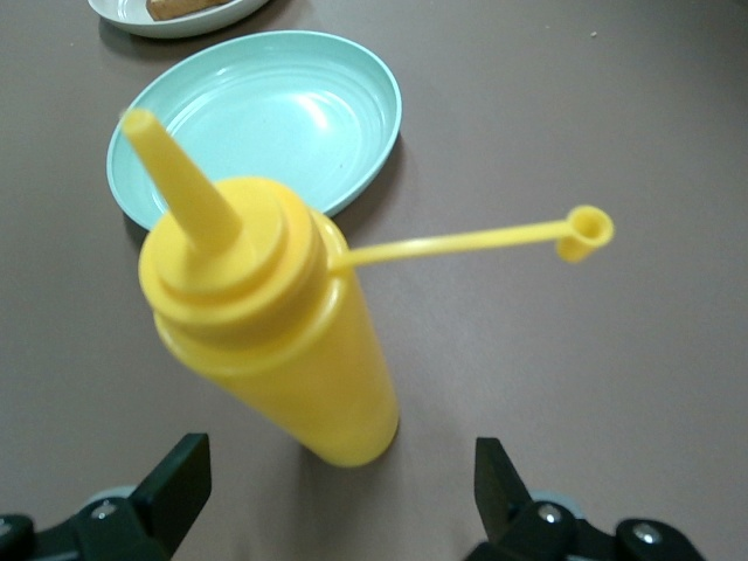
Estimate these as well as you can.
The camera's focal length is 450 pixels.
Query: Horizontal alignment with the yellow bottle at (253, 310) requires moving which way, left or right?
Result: left
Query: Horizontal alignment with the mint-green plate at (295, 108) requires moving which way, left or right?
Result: left
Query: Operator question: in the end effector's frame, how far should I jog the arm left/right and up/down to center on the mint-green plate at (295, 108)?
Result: 4.8 centimetres left / 16.8 centimetres up
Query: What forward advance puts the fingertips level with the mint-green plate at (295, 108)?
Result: 19.1 centimetres
